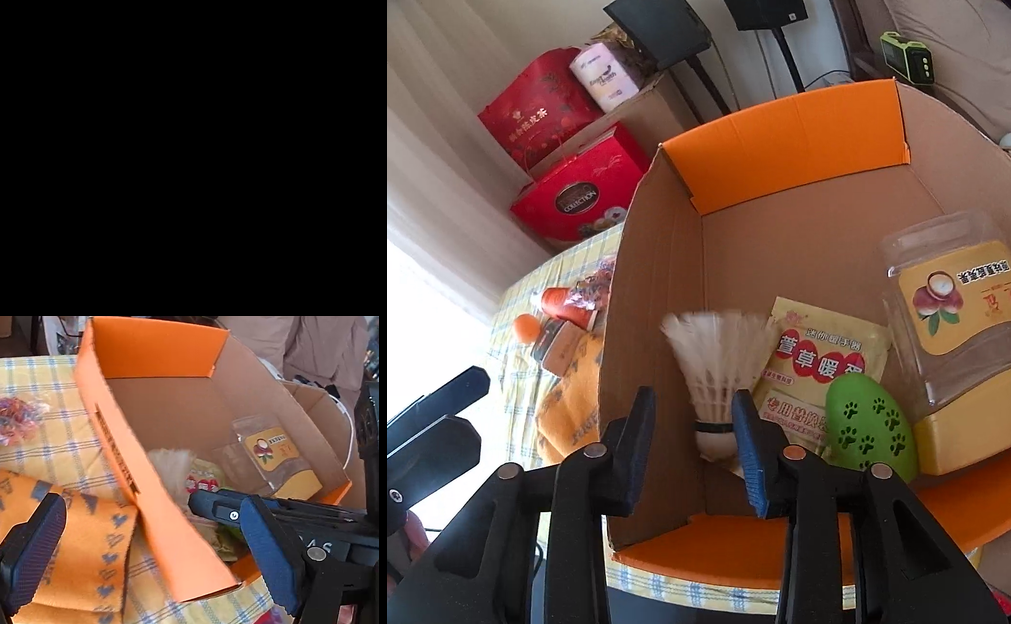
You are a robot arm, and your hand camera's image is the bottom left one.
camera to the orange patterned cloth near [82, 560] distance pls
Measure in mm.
~200 millimetres

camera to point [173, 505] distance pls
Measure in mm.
~182 millimetres

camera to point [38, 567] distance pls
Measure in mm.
~80 millimetres

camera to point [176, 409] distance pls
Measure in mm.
~376 millimetres

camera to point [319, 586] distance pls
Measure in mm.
~68 millimetres

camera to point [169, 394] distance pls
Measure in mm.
~388 millimetres

